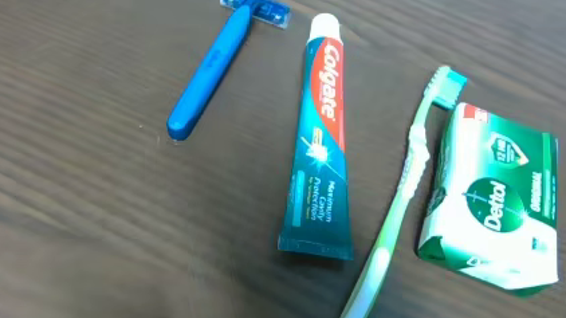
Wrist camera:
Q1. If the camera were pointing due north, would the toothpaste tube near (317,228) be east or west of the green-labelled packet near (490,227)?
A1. west

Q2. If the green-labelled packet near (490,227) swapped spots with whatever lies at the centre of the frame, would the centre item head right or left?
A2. right

